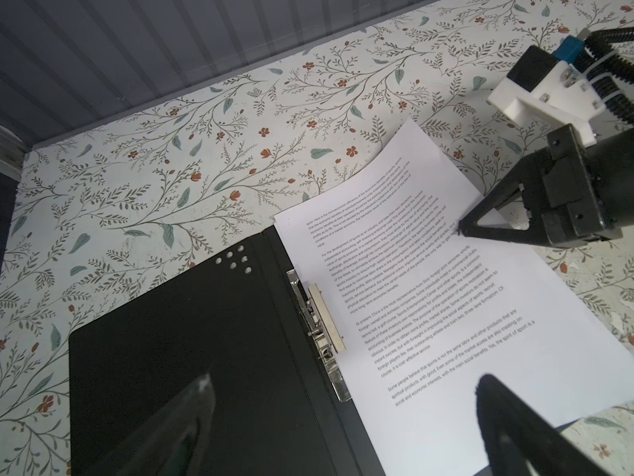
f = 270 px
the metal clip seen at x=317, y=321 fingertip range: 19.6 cm
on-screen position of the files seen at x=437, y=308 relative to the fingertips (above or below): above
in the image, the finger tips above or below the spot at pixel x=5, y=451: above
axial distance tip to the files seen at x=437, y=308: 15.6 cm
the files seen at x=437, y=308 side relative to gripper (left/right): right
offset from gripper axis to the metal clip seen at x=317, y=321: left by 2.5 cm; down by 11.5 cm
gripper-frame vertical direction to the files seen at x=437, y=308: down
